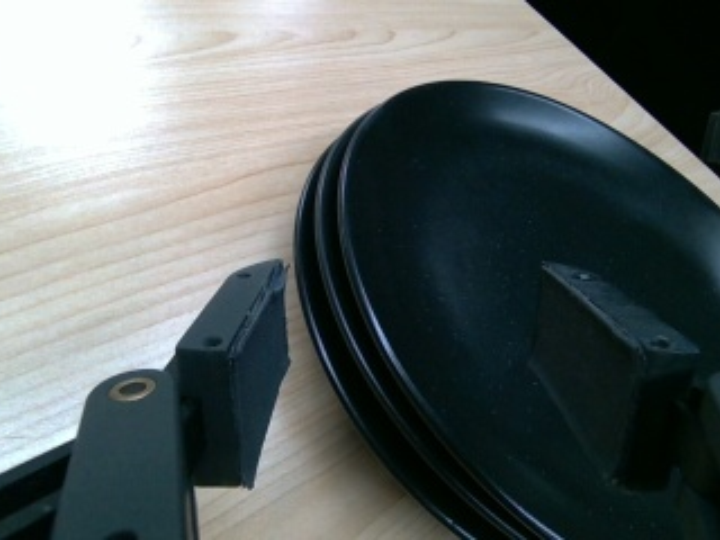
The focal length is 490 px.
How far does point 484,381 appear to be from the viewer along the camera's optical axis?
15.5 cm

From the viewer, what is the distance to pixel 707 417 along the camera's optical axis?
6.2 centimetres

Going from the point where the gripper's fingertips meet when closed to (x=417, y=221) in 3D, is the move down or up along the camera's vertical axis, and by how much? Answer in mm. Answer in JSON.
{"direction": "up", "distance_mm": 26}

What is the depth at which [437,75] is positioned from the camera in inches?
12.56

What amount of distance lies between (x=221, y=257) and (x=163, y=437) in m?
0.125

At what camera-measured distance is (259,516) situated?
0.136 m

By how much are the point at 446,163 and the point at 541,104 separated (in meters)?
0.068

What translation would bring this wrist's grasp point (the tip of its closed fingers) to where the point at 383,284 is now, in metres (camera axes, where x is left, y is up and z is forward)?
(0.005, 0.003, 0.032)

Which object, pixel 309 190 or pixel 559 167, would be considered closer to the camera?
pixel 309 190

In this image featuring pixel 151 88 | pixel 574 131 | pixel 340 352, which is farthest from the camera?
pixel 574 131

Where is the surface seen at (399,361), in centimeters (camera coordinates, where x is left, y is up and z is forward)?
(-0.9, -2.0, 10.6)

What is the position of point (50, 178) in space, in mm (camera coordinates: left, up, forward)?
(110, 32, 174)

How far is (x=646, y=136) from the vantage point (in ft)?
1.273

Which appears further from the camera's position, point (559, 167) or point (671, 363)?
point (559, 167)

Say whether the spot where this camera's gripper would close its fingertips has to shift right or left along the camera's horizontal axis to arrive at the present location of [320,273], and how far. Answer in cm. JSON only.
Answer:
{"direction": "left", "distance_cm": 2.3}

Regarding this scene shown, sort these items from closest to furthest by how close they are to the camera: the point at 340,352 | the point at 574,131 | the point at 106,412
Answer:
the point at 106,412 < the point at 340,352 < the point at 574,131

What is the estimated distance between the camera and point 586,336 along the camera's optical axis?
8.2cm

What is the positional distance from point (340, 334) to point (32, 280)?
100mm

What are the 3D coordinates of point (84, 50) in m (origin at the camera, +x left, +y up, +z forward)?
(0.122, 0.097, 0.217)

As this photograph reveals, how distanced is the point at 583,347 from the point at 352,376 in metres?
0.059

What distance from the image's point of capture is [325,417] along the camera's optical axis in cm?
15.9

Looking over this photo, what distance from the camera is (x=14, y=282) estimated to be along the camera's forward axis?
149 mm

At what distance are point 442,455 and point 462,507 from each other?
0.041ft

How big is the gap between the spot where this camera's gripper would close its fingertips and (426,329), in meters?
0.046

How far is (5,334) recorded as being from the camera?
0.460 feet

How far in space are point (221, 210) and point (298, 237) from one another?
0.050m
